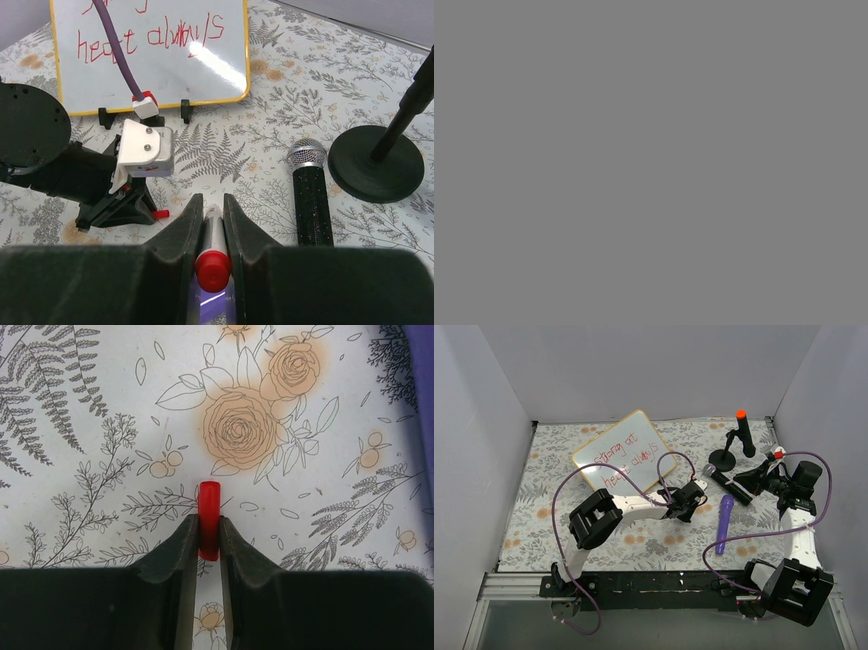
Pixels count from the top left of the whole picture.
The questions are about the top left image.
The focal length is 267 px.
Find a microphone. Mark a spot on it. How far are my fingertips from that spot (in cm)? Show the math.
Where the fingertips would meet: pixel (214, 199), depth ≈ 14.9 cm
Microphone: pixel (312, 193), depth ≈ 31.4 cm
Ahead = object depth − fingertip depth = 31.4 − 14.9 = 16.5 cm
Right of the fingertips ≈ 11.4 cm
Down from the fingertips ≈ 1.4 cm
Straight-line distance = √(ahead² + right² + down²) = √(16.5² + 11.4² + 1.4²) = 20.1 cm
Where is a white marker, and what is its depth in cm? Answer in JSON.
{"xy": [212, 233], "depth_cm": 9.7}
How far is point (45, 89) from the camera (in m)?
0.573
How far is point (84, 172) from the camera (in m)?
0.255
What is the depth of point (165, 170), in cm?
23.6
